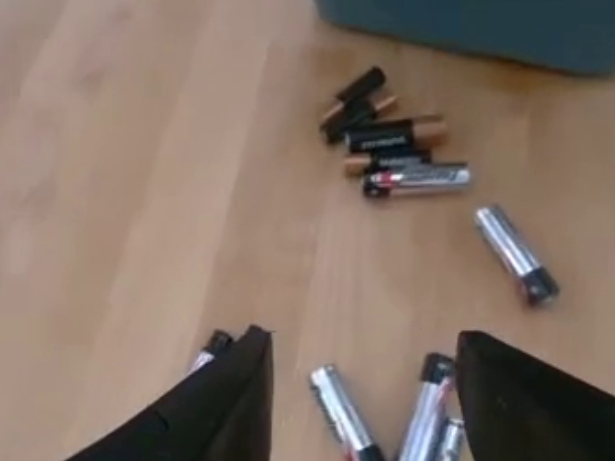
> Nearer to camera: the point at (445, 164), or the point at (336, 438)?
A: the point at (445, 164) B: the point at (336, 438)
B
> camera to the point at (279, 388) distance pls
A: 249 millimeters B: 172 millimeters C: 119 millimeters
A
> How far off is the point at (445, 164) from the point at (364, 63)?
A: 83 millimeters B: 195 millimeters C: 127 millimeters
A
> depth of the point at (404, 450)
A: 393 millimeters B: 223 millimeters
B
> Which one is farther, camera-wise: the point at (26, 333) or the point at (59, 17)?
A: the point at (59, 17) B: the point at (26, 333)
A
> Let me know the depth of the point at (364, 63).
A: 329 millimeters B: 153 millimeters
A
